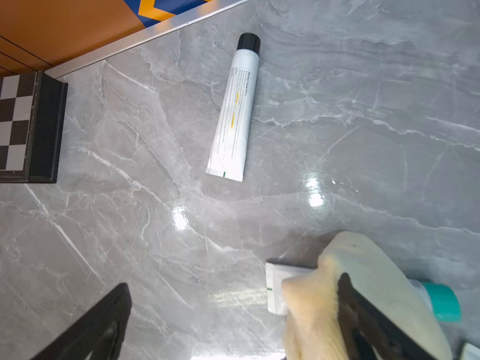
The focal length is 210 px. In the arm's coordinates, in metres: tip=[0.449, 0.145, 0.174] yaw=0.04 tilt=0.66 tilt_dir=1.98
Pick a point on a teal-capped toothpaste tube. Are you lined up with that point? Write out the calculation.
Teal-capped toothpaste tube: pixel (442, 300)
Spot straight below the gripper: (270, 241)
Offset right in the image ≈ 0.147 m
Offset up in the image ≈ -0.035 m
Image right, in the arm's axes = (cos(yaw), sin(yaw)) = (cos(0.04), sin(0.04)) = (0.999, 0.040)
Image up, in the arm's axes = (-sin(yaw), cos(yaw)) = (-0.040, 0.999)
Move = offset right × image right + offset up × image up = 0.147 × (0.999, 0.040) + (-0.035) × (-0.040, 0.999) = (0.148, -0.029) m
Target = tip + move = (0.449, 0.145) + (0.148, -0.029) = (0.597, 0.116) m
Distance to move = √(0.148² + (-0.029)²) = 0.151 m
Lined up (within 0.02 m)? 0.151 ≥ 0.02, so no
